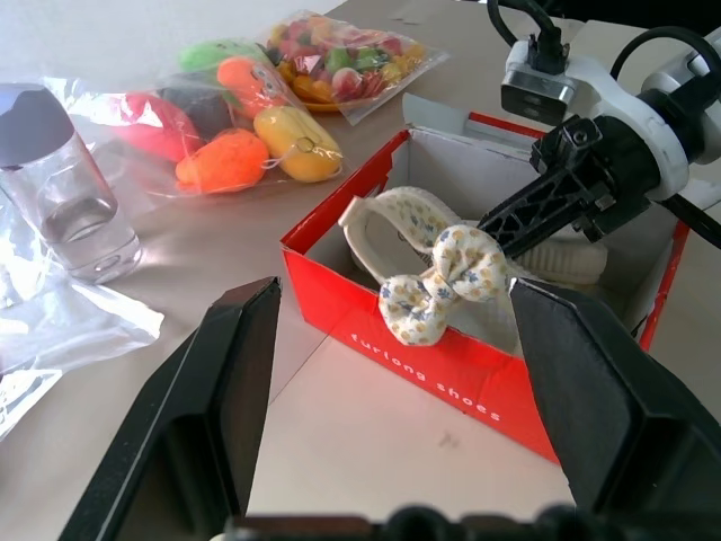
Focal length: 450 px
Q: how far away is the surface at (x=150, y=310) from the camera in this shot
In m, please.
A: Somewhere near 0.293 metres.
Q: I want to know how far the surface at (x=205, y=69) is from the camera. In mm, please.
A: I'd estimate 389 millimetres.
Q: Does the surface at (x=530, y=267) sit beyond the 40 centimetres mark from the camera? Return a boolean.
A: false
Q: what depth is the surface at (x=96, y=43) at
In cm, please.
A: Depth: 49.1 centimetres.
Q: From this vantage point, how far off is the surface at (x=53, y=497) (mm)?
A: 233 millimetres or so.
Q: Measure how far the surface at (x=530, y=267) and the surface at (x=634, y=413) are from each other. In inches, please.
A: Around 8.5 inches, point to point.
